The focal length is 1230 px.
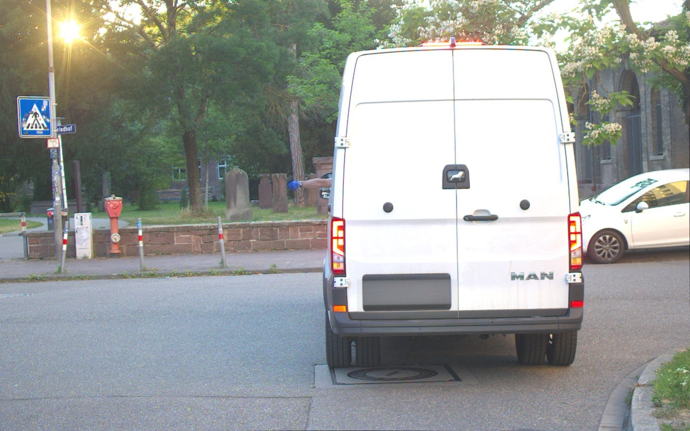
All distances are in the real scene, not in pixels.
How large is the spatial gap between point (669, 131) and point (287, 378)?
34159 millimetres

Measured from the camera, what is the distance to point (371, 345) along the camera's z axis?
9.88 metres

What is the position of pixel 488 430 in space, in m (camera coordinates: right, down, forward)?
(0.93, 1.39, 7.86)

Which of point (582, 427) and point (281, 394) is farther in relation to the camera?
point (281, 394)

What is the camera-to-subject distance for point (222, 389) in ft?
30.3

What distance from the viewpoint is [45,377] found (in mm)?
10053

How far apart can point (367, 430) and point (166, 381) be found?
2.32 m

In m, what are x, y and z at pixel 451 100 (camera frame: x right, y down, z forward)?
(0.80, -0.81, 9.07)

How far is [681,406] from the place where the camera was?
784 cm

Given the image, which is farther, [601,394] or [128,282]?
[128,282]

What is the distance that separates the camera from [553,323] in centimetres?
898

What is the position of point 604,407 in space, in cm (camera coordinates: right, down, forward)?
(183, 136, 860)

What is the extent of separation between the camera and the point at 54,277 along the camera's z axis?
22.3 meters

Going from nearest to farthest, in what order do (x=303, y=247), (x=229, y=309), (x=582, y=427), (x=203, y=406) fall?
(x=582, y=427)
(x=203, y=406)
(x=229, y=309)
(x=303, y=247)

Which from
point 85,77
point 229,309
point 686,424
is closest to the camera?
point 686,424

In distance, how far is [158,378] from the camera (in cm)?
984

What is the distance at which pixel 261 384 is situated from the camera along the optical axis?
9527 mm

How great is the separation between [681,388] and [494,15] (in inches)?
608

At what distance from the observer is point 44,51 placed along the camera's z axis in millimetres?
40849

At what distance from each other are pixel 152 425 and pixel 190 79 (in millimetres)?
32708

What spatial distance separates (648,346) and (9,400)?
5.82 metres

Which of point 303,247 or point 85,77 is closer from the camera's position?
point 303,247

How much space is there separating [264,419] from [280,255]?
53.9ft
